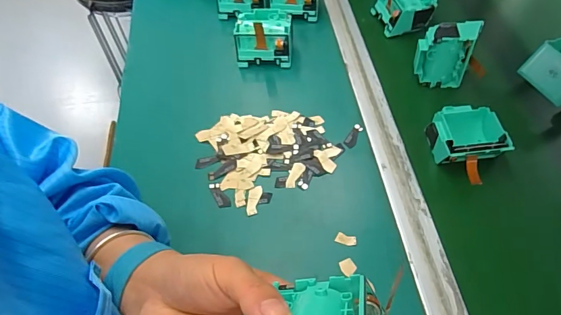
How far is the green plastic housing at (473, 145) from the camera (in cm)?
45.6
